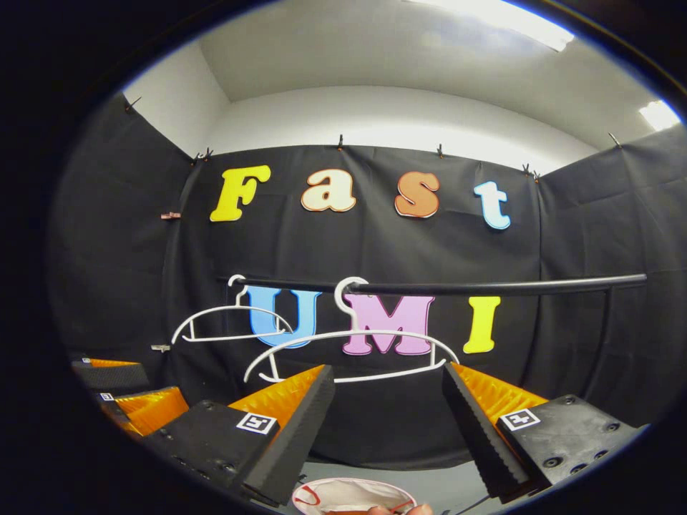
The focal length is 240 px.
> Which is the closer of the two, the point at x=518, y=246 or the rail at pixel x=498, y=287? Reply in plain English.
The rail at pixel x=498, y=287 is nearer.
> What distance separates the rail at pixel x=498, y=287 from the point at x=388, y=149? Reply in plain English.
Roughly 97.3 centimetres in a straight line.
> Tell me: the point at x=300, y=131 or the point at x=533, y=297, which is nearer the camera? Reply in plain English.
Pretty sure it's the point at x=533, y=297.
> distance from the point at x=533, y=297 to the point at x=290, y=283? Reply in plain English.
~102.4 centimetres
> Need the farther of the point at x=290, y=283 and the point at x=388, y=149 from the camera. Reply in plain English.
The point at x=388, y=149 is the farther one.
